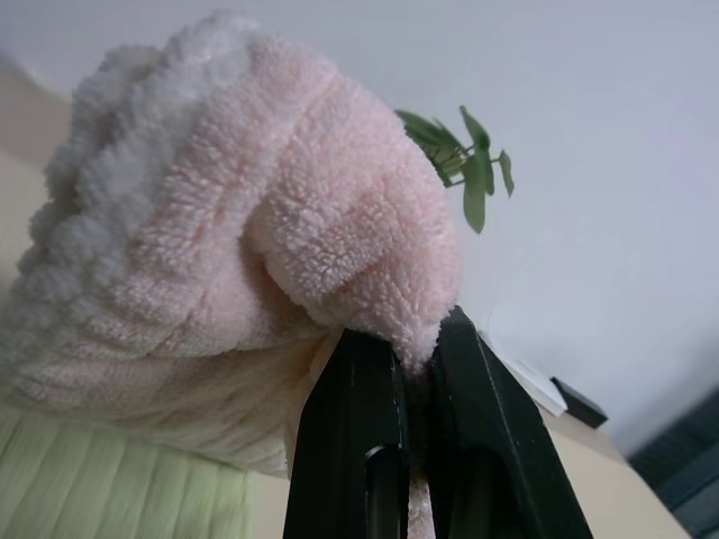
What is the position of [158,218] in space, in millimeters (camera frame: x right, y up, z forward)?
(-27, 7, 59)

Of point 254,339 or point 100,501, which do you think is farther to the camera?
point 100,501

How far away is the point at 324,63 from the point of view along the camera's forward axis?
0.063 metres

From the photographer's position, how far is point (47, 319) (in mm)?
65

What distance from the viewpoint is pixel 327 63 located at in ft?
0.209

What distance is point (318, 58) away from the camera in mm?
63

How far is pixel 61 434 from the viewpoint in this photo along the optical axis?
0.181 m

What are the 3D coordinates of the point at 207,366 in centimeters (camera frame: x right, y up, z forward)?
(-3.1, -1.9, 8.9)

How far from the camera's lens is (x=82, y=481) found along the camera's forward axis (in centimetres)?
17.5

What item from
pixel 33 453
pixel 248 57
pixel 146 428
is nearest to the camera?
pixel 248 57

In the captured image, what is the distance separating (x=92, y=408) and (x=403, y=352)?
0.061 meters

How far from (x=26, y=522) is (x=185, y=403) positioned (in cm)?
11.7

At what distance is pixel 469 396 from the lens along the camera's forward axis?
62mm

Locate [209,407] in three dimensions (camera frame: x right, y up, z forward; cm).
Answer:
(-3.6, -3.3, 10.6)

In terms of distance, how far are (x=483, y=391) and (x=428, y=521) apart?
0.027 m

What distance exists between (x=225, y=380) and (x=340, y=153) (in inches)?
2.29

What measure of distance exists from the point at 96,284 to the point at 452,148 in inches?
18.42

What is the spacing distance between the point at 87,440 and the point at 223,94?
18.5 cm

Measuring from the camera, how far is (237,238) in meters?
0.066

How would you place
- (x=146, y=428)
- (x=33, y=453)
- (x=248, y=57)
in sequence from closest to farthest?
1. (x=248, y=57)
2. (x=146, y=428)
3. (x=33, y=453)

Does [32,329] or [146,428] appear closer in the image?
[32,329]

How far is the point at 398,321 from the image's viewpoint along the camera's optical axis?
6.6cm
